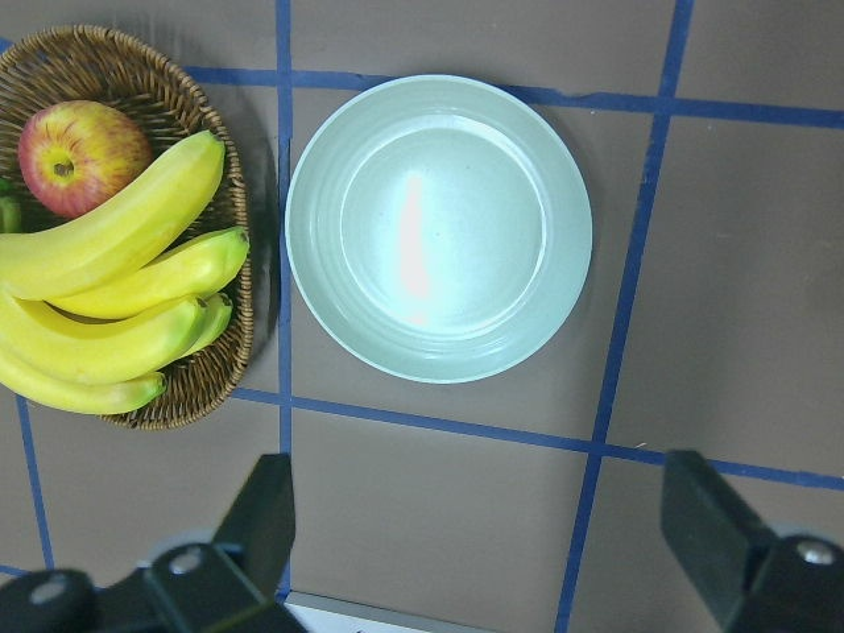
Prompt: Along the approach direction, how far must the gripper still advance to reach the pale mint plate at (438, 220)? Tell me briefly.
Response: 260 mm along the approach axis.

Prompt: Would you say the pale mint plate at (438, 220) is left or right of the gripper? Tell me briefly.
Response: From what I can see, left.

Prompt: Report the pale mint plate at (438, 220)'s offset above or below the gripper's aim line in the gripper's own frame. Tell me briefly.
Response: A correction of 48 mm up.

